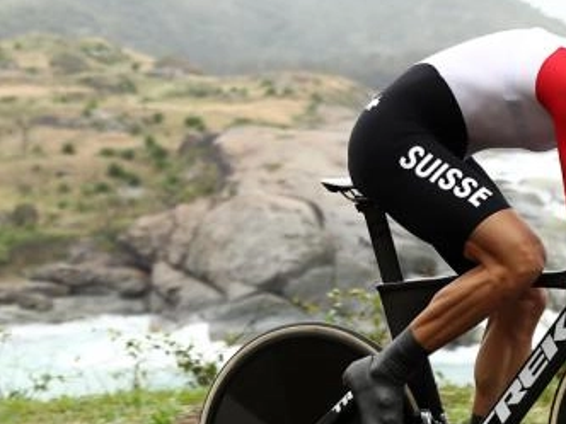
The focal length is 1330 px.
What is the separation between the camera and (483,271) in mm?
3962

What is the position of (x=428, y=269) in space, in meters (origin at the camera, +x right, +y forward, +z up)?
(5.21, 47.55, -2.07)

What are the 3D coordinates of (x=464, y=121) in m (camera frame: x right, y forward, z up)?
(0.57, 4.14, 0.28)

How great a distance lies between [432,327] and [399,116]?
66cm

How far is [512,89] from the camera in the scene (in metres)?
3.96

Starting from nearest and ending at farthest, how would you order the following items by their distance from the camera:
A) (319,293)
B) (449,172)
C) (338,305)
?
(449,172), (338,305), (319,293)

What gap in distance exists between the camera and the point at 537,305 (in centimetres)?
427

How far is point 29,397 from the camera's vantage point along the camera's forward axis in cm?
1085

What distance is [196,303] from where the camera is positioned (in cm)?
6965

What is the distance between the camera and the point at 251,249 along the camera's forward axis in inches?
2735

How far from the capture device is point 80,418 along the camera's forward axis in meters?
7.50

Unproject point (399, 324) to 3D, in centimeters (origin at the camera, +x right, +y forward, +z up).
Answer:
(38, 429, -36)

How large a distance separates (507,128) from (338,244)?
63.6 metres

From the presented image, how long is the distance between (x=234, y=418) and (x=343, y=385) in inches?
17.2

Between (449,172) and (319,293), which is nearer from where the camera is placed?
(449,172)

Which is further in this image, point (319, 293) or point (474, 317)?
point (319, 293)

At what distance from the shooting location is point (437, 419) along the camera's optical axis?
4296 millimetres

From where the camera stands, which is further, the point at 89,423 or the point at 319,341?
the point at 89,423

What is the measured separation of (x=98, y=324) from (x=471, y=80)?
226ft

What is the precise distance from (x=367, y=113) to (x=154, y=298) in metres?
69.8

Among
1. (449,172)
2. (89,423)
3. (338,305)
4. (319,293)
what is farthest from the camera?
(319,293)

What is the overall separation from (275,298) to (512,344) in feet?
204

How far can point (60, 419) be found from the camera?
7.72 m
